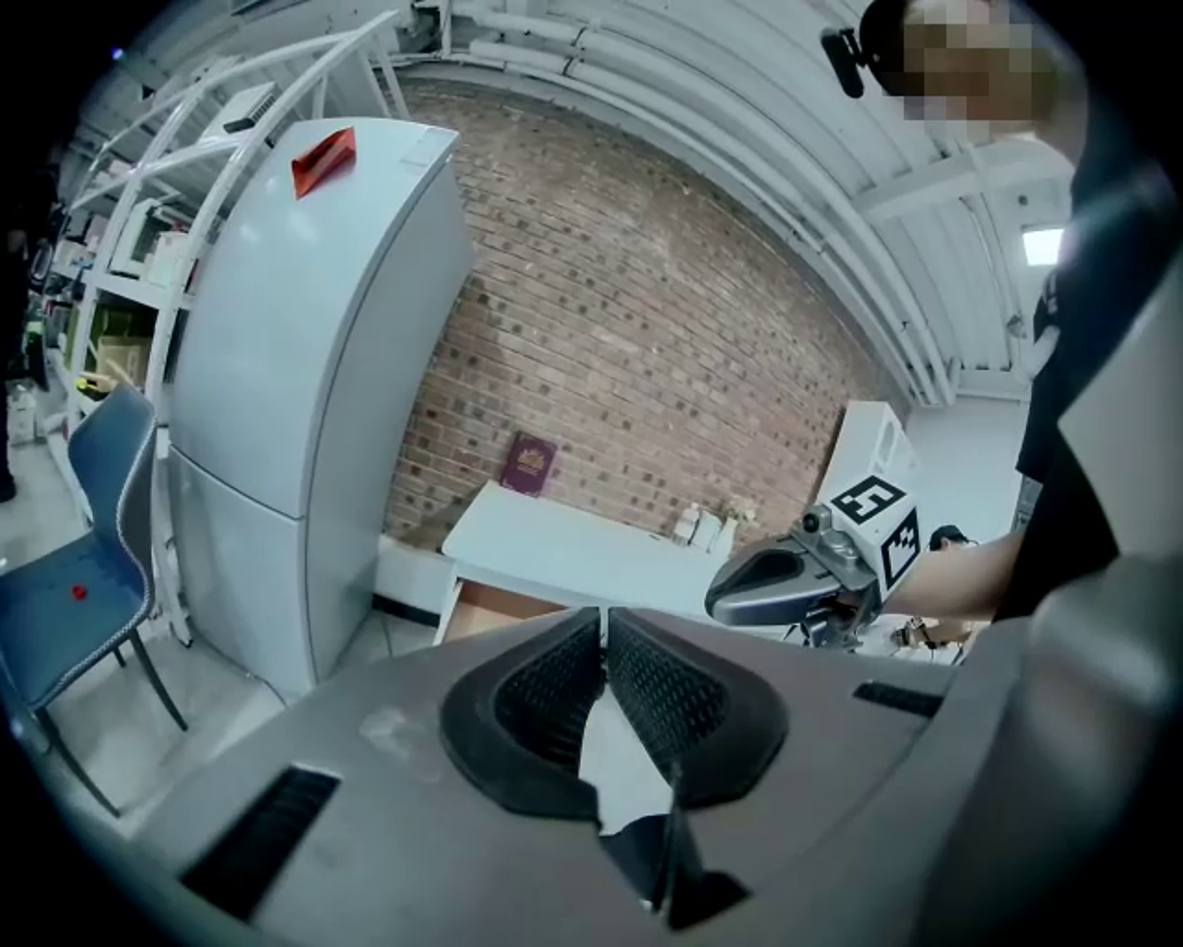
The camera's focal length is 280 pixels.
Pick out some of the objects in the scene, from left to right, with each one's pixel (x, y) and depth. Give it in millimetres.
1. red paper: [529, 459], 1030 mm
2. white bottle: [684, 528], 1210 mm

